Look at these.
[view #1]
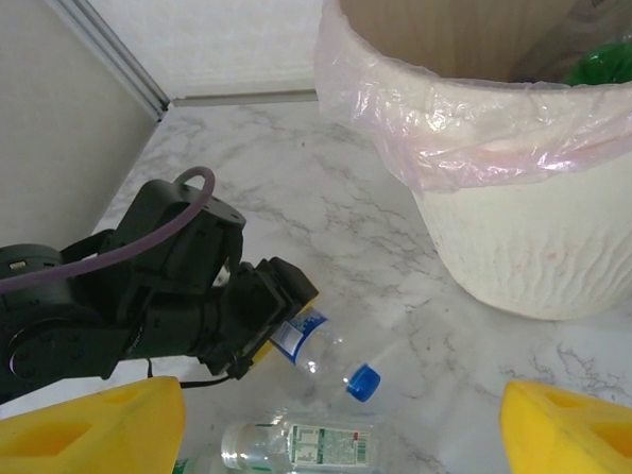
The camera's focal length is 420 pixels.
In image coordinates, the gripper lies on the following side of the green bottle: left.
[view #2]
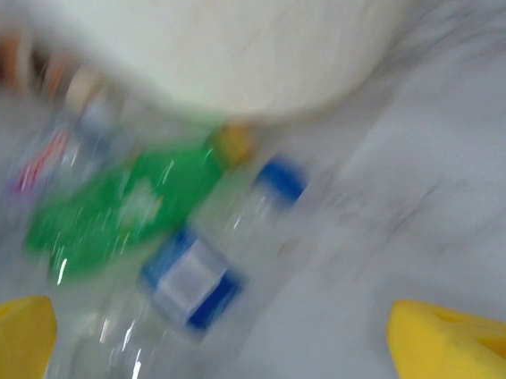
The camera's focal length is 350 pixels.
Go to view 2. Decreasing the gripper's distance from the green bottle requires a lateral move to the left.
